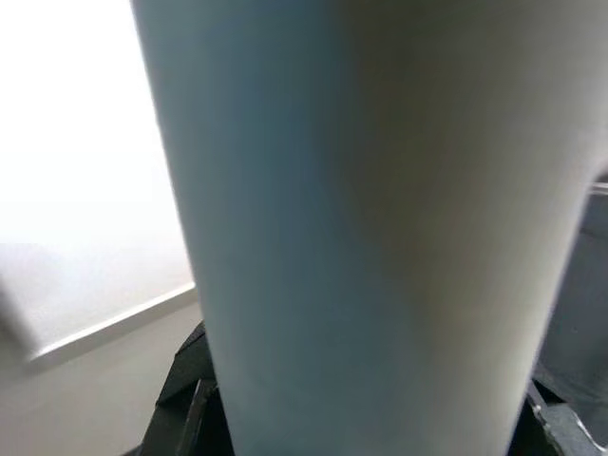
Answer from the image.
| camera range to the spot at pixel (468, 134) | 4.7 cm |
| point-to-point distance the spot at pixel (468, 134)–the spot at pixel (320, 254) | 2.4 cm |
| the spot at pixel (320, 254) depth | 5.1 cm |
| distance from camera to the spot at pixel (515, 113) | 4.7 cm |
